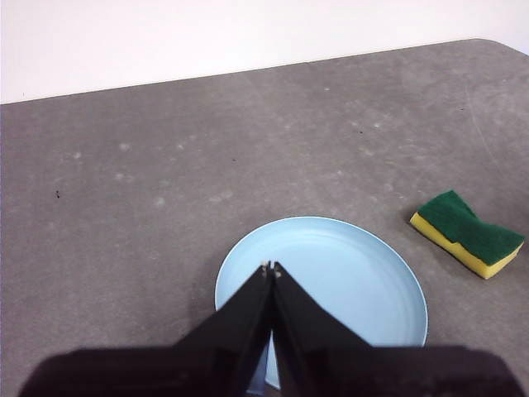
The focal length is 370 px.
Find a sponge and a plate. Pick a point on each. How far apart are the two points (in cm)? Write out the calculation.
Sponge: at (483, 246), depth ≈ 41.0 cm
Plate: at (368, 289), depth ≈ 39.3 cm
Gap in the image plane ≈ 13.7 cm
Depth gap = 41.0 - 39.3 = 1.7 cm
Distance = √(gap in the image plane² + depth gap²) = √(13.7² + 1.7²) = 13.8 cm
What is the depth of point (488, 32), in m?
1.035
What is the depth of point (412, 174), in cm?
55.7
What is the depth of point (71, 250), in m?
0.418
